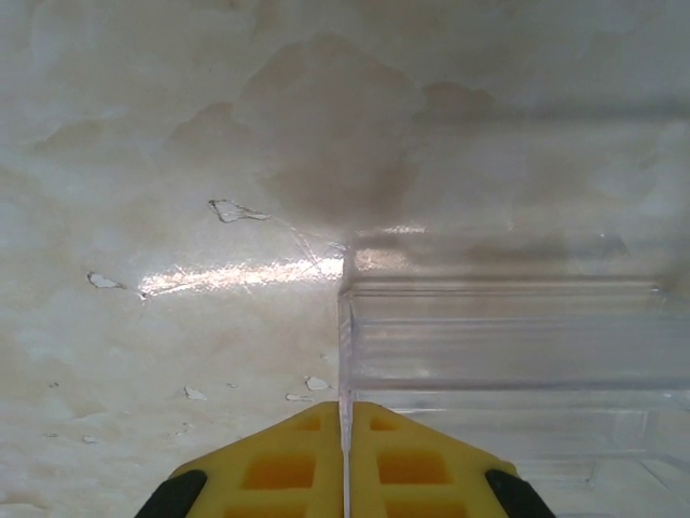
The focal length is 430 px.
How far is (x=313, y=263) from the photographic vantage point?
0.443 feet

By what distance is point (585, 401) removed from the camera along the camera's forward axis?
0.510 ft

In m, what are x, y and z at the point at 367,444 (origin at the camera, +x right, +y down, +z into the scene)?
(0.004, 0.030, 0.071)

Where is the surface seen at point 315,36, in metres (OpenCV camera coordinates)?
(-0.007, -0.057, 0.105)

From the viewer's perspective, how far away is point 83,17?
104mm

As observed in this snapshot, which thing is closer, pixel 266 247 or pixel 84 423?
pixel 266 247

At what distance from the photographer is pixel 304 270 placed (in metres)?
0.136

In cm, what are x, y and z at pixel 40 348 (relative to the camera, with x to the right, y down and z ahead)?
(-11.1, 3.1, 15.3)

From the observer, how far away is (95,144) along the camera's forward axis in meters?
0.118

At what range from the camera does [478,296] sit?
0.458 ft

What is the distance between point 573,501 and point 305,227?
17.3cm

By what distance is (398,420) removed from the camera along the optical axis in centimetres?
8.0

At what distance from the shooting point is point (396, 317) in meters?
0.144

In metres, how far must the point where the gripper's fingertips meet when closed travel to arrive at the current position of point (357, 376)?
0.059

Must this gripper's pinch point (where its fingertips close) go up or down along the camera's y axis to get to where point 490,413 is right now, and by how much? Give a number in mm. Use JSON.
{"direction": "down", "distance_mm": 21}

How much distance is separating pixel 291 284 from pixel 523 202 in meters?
0.075

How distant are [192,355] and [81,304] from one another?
1.61 inches

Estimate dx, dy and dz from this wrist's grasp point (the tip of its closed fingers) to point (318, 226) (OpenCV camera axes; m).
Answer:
(-0.009, -0.047, 0.035)

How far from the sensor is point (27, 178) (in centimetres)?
12.3

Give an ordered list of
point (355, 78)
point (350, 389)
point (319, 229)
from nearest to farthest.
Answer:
point (355, 78), point (319, 229), point (350, 389)

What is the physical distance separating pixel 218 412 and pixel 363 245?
0.303 feet

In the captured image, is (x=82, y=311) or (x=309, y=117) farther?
(x=82, y=311)

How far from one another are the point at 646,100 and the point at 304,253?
0.103 m

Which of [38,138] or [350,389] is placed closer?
[38,138]

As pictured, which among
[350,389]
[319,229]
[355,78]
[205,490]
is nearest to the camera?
[205,490]

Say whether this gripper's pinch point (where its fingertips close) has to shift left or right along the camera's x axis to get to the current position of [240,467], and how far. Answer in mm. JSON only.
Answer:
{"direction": "left", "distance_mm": 17}

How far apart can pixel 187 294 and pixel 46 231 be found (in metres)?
0.046
